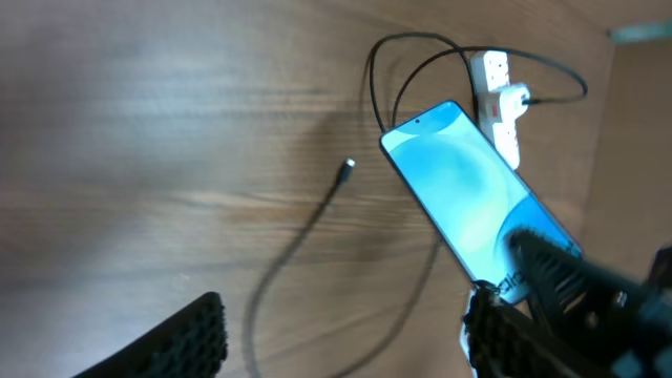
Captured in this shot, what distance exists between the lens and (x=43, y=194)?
0.859ft

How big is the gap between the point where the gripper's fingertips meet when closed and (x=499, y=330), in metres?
0.04

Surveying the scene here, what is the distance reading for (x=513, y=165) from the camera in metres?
0.57

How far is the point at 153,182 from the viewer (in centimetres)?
30.2

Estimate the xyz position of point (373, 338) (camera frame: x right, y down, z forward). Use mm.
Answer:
(52, 213, 488)

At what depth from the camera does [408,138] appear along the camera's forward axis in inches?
10.99

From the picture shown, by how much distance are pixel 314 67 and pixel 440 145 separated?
175 mm

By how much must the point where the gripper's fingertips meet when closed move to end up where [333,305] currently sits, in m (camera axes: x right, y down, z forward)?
(-0.004, 0.114, 0.342)

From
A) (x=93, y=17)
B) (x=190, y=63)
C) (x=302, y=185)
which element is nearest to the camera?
(x=93, y=17)

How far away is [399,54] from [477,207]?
0.857 ft

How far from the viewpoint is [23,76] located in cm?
24.6

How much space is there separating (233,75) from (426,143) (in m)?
0.19

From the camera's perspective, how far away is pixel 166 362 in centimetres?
6.5

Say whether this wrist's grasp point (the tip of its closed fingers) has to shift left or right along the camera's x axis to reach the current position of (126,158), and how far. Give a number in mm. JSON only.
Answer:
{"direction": "left", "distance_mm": 178}

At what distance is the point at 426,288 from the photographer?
536 mm

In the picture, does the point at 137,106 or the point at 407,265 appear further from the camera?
the point at 407,265

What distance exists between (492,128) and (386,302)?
0.31 metres

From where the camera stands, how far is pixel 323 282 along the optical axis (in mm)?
424

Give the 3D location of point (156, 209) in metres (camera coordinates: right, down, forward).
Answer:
(-0.163, 0.018, 0.308)

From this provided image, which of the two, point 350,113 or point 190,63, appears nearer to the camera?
point 190,63

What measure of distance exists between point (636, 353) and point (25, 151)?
1.373 feet

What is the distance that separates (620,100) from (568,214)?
0.29 m

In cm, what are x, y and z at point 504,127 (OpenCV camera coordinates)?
(26.5, -9.8, 53.7)

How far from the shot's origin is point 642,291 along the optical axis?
0.20 m

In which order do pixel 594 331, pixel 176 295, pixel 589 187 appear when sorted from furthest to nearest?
pixel 589 187
pixel 176 295
pixel 594 331

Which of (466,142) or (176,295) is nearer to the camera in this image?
(466,142)

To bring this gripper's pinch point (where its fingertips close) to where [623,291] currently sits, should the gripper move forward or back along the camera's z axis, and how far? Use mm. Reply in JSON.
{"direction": "forward", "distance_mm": 107}
